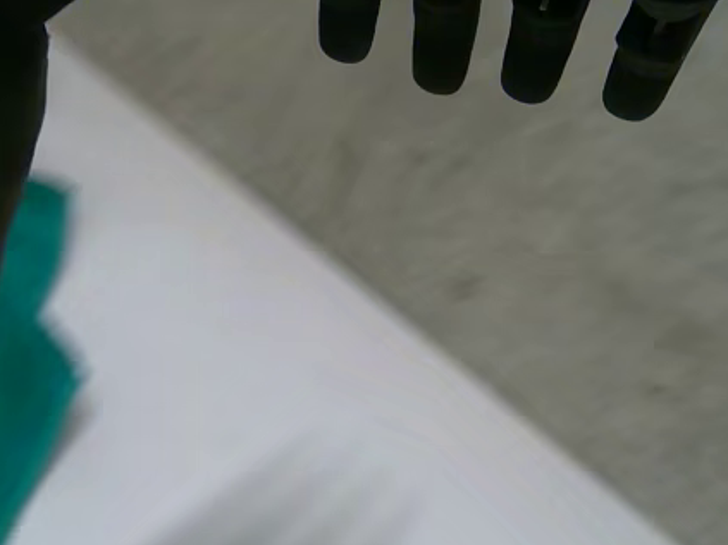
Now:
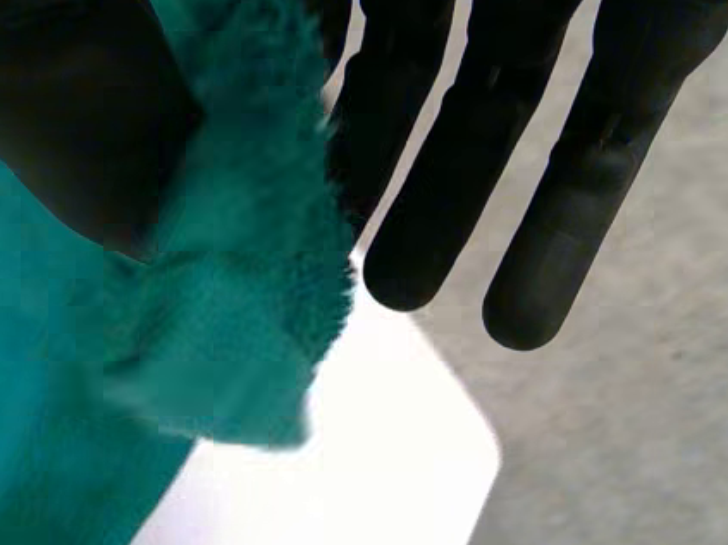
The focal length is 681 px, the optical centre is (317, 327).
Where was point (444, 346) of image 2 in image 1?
[676, 529]
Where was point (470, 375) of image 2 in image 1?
out of view
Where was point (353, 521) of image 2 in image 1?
out of view
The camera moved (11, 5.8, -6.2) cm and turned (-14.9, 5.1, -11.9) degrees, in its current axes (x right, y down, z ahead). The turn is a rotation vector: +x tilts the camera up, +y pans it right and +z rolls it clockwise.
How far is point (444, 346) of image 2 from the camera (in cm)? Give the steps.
Same point in image 1: (676, 529)
Lens distortion: small
With the camera's turn undone = (676, 529) rotated by (14.9, -5.1, 11.9) degrees = (559, 400)
Shift in x = 559 - 444 = 115 px
Pixels from centre = 559 - 317 = 242 px
Depth = (focal length · move right - pixels from centre · move ahead) / shift = (681 · 11 - 242 · (-6.2)) / 115 = (7491 - (-1500.4)) / 115 = 8991.4 / 115 = 78.2 cm
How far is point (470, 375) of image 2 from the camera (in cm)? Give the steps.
Same point in image 1: out of view, so can't triangulate
Depth by eye ≈ 76.7 cm
